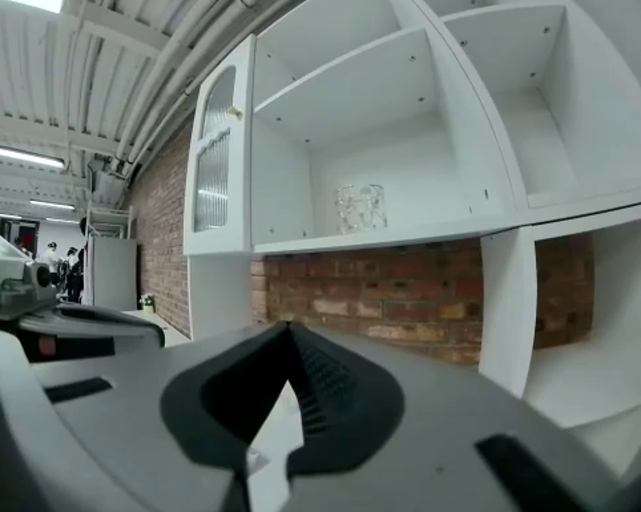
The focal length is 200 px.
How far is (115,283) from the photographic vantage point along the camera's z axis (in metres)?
1.595

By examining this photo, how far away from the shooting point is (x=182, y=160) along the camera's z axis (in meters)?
1.283

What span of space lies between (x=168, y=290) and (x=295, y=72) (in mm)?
1738

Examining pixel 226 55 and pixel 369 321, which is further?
pixel 226 55

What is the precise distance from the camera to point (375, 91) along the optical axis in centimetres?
34.0

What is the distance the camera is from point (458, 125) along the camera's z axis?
27.7 cm

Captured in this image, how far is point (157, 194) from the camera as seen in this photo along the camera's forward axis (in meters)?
1.600

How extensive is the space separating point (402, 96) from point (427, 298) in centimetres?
49.0

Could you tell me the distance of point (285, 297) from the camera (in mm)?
739

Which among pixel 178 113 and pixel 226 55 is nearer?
pixel 226 55

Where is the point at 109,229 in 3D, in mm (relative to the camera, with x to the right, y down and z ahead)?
(-3462, -308, 2241)

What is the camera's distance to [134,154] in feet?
5.380

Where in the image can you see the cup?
(362, 206)

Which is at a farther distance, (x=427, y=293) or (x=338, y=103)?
(x=427, y=293)

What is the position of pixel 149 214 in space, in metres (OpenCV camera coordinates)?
(-1.921, -0.412, 1.747)

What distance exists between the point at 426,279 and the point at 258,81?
67.9cm

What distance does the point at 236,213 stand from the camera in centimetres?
36.7

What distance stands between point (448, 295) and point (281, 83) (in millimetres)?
765
